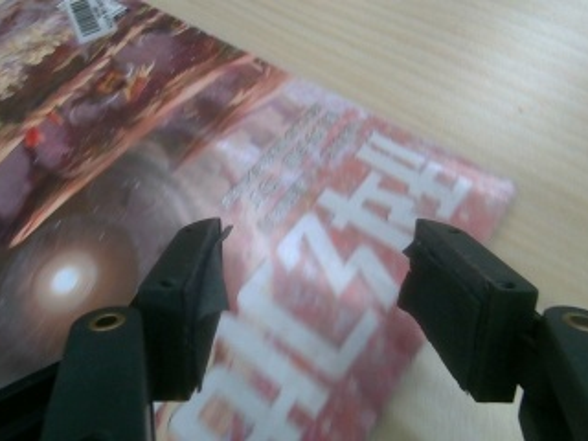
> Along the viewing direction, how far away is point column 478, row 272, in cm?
7.3 centimetres
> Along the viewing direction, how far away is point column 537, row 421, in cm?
6.4 centimetres
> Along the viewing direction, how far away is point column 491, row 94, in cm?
17.3 centimetres
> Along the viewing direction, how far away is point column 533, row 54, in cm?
18.4 centimetres
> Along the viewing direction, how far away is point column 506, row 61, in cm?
18.3 centimetres
